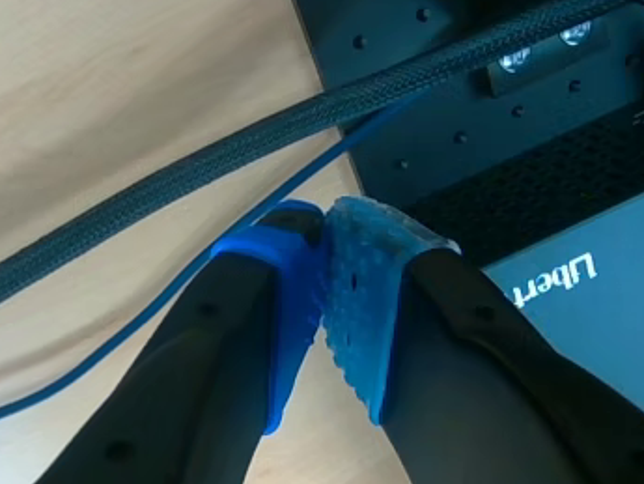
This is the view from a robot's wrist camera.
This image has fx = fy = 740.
For the point at (0, 473) and the point at (135, 406), which is farther from the camera? Reply in plain English.
Answer:
The point at (0, 473) is further.
If I'm looking through this camera, how far away is the point at (167, 427)? Round it. Reply in plain English.
Answer:
Approximately 3 inches.
Checking: how far is the point at (518, 342) from my camera right now? Round it. Reply in plain English.
Answer:
Approximately 3 inches.
The point at (135, 406) to the point at (0, 473), how far? Round it. Reply in plain English.
Answer:
About 13 inches, straight-line.
Estimate the camera's range to the point at (633, 473). Round it. Reply in plain English.
Answer:
Around 3 inches.
At what distance from the camera does the point at (540, 428) appear? Round it. Reply in plain English.
Answer:
It's about 3 inches away.
